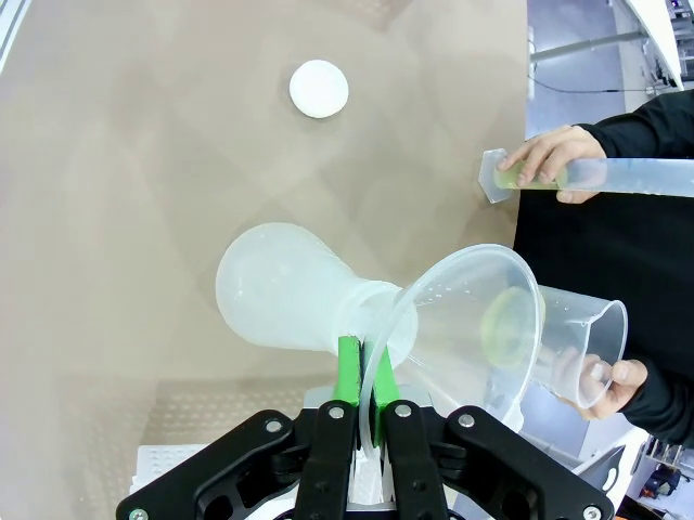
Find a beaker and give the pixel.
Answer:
(576, 345)

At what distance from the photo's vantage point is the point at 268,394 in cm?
34.1

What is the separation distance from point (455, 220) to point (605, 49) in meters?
3.318

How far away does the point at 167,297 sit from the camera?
290 mm

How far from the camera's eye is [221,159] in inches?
11.85

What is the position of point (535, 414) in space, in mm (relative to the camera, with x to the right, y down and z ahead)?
(1147, 917, 2112)

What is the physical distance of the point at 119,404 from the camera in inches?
10.76

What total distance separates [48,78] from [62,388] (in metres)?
0.251

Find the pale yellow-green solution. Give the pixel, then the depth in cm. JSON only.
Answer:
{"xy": [502, 326], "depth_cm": 16.4}

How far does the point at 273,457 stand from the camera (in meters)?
0.090

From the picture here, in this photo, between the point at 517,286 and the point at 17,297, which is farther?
the point at 17,297

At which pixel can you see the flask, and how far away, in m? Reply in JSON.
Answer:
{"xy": [284, 298], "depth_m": 0.335}

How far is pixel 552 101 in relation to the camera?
6.434ft

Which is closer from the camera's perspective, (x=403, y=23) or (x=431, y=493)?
(x=431, y=493)

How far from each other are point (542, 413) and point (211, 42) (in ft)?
8.423

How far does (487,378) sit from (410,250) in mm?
247

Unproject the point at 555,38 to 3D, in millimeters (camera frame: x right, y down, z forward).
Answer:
(1348, -1491, 1996)

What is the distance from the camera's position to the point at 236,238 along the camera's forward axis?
314mm

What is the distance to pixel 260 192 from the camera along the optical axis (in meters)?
0.321

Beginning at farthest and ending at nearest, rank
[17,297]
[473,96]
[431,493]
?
[473,96] > [17,297] > [431,493]

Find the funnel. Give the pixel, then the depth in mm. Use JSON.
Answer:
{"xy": [472, 314], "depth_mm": 167}
